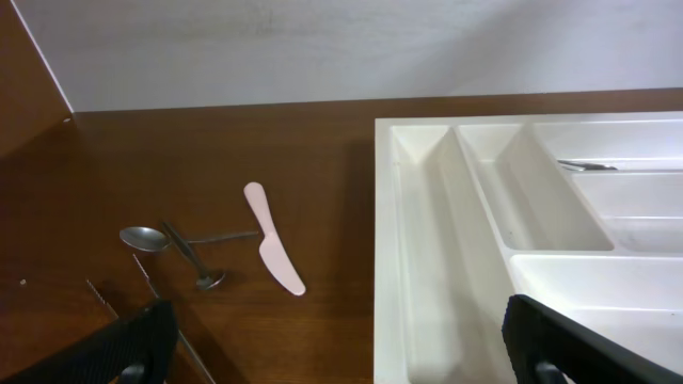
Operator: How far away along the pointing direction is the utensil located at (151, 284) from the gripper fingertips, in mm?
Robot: 165 mm
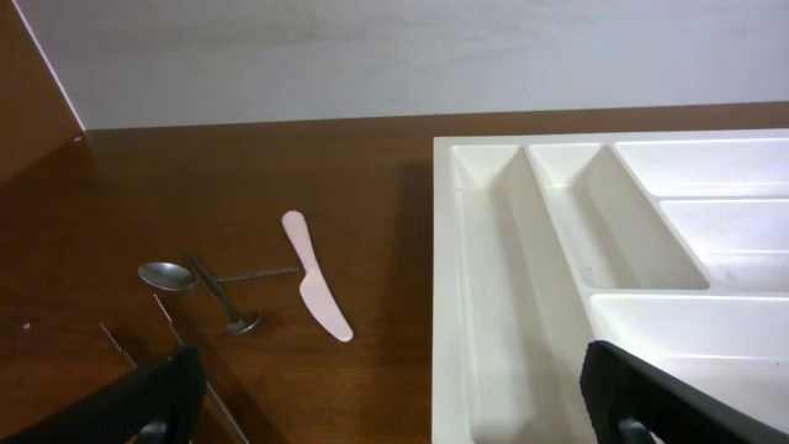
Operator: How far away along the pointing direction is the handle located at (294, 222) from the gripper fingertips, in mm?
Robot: 291 mm
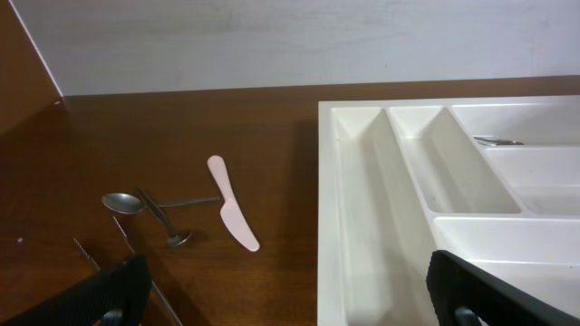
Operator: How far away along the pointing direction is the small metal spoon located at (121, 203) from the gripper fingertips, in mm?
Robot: 220 mm
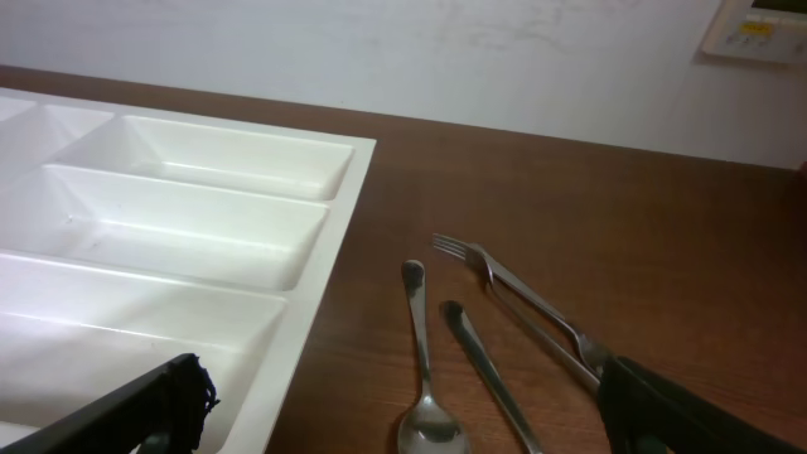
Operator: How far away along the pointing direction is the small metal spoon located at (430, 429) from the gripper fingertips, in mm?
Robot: 98 mm
